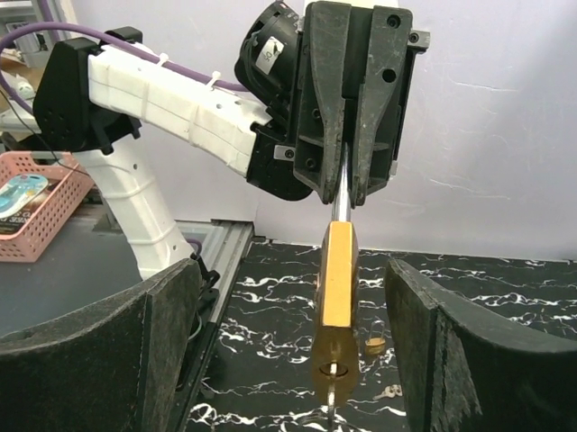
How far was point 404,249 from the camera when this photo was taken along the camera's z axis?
0.799 metres

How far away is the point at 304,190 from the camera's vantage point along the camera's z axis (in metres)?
0.359

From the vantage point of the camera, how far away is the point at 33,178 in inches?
37.62

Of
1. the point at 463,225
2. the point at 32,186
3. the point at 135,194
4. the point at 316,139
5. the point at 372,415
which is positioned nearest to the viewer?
the point at 316,139

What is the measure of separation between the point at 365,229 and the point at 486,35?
42.0cm

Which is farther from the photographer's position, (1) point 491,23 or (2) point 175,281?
(1) point 491,23

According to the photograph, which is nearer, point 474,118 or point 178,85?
point 178,85

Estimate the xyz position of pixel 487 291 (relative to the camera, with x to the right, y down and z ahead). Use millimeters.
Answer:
(364, 138, 692)

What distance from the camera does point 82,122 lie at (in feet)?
1.334

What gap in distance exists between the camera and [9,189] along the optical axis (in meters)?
0.908

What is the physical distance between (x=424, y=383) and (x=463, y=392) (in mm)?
26

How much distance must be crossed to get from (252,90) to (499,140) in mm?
540

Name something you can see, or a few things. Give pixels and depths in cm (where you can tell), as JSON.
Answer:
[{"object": "small padlock", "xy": [373, 343], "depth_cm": 57.7}, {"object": "silver key", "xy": [332, 400]}]

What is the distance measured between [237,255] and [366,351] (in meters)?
0.334

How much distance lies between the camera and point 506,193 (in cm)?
73.8

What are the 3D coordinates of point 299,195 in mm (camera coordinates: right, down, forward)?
(11, -19, 366)

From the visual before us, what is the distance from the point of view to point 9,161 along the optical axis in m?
0.972

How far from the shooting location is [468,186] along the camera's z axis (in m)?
0.743
